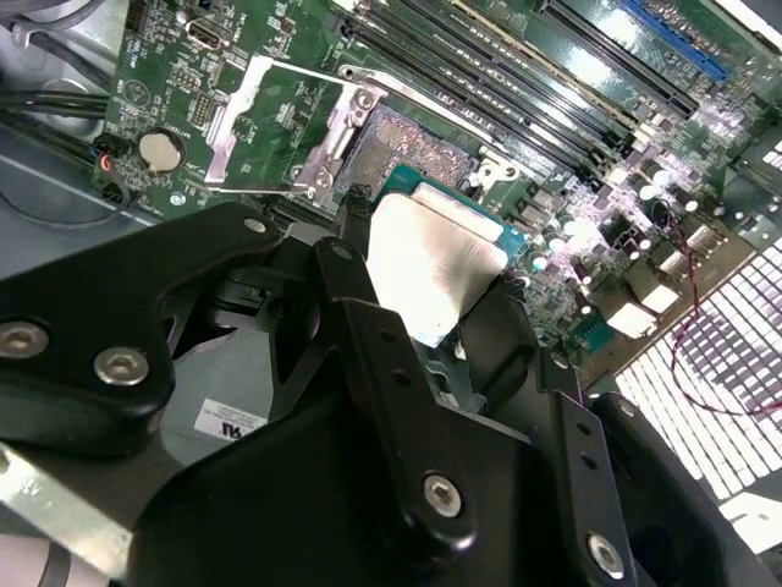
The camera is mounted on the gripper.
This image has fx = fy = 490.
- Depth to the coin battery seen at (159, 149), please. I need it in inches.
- Roughly 9 inches.
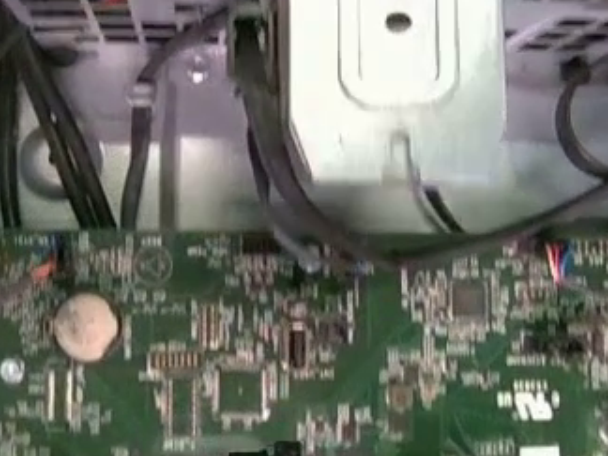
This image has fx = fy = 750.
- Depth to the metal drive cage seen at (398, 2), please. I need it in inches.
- Roughly 6 inches.
